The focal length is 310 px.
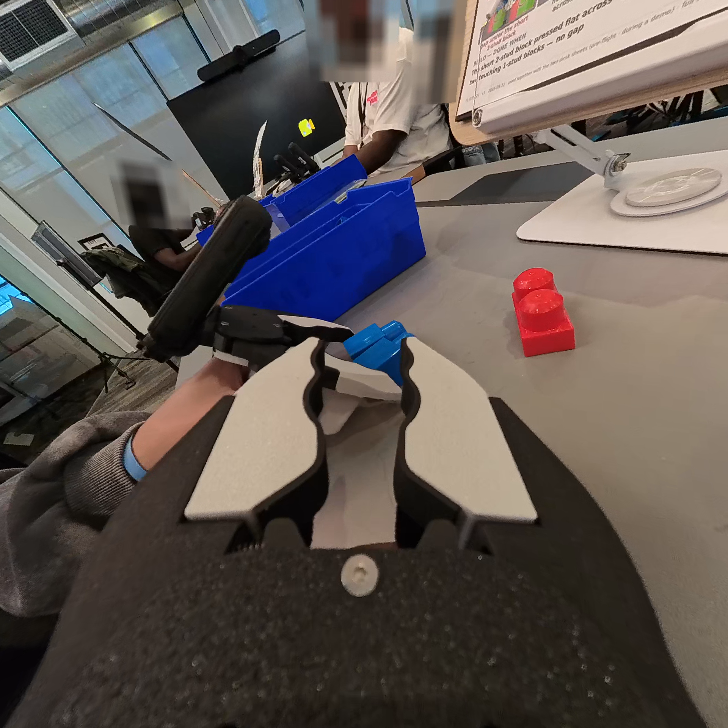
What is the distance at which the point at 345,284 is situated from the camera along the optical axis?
15.95 inches

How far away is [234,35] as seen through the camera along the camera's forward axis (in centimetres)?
362.6

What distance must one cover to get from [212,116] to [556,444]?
13.894 feet

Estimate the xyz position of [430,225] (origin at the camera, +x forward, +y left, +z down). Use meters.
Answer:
(0.534, -0.116, -0.242)

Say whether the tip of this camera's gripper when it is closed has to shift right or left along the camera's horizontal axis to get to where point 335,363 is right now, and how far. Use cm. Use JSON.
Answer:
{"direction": "left", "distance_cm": 2.0}

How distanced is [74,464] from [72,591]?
0.787 feet

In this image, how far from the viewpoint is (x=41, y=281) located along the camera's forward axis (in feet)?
12.51

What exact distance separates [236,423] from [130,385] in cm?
404.2

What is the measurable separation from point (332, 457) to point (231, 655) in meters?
0.20

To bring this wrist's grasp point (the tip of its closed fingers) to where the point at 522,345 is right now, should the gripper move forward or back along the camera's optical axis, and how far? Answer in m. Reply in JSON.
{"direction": "forward", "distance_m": 0.076}

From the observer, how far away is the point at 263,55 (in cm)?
307.2

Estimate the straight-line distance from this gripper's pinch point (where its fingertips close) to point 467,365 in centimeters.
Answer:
13.4

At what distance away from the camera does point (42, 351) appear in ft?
12.05

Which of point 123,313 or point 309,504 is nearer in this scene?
point 309,504

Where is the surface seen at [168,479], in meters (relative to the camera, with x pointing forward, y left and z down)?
(0.068, 0.043, 0.026)

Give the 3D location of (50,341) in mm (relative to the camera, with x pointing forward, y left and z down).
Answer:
(3709, 3810, -274)

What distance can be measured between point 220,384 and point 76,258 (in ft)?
6.19

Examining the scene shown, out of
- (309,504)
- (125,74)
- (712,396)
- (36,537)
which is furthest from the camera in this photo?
(125,74)

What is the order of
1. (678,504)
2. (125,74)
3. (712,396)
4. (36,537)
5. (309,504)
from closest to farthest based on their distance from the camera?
(309,504) → (678,504) → (712,396) → (36,537) → (125,74)

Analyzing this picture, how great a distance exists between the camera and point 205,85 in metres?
3.00

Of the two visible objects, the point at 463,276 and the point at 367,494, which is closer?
the point at 367,494

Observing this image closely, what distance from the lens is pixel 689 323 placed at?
18.9 centimetres

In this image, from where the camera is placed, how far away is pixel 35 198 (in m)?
3.77

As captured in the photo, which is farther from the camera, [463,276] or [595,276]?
[463,276]

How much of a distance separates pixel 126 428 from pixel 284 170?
397.8 cm

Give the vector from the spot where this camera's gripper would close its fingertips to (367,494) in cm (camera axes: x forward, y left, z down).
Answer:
(5.8, -0.3, 9.6)

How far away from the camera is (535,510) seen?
63 millimetres
